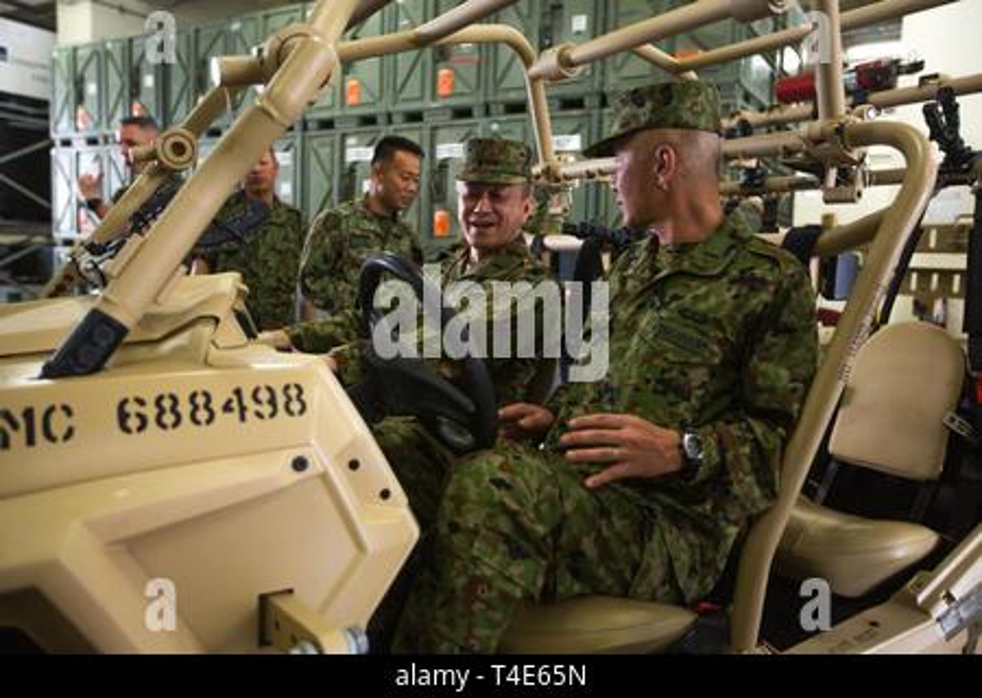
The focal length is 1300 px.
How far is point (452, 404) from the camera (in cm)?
207.9
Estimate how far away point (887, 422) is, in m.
2.663
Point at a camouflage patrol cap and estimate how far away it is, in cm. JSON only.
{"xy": [662, 112], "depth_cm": 230.0}
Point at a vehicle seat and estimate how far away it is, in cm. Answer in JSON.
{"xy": [882, 443], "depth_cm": 265.0}
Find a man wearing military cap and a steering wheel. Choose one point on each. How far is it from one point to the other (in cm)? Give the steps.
Man wearing military cap: at (644, 417), depth ≈ 226.3 cm
Steering wheel: at (420, 378), depth ≈ 208.8 cm
Difference in the image plane ≈ 38.9 cm
Depth difference = 226.3 − 208.8 = 17.5 cm
Total distance = √(difference in the image plane² + depth difference²) = √(38.9² + 17.5²) = 42.7 cm
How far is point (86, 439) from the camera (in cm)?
169.1
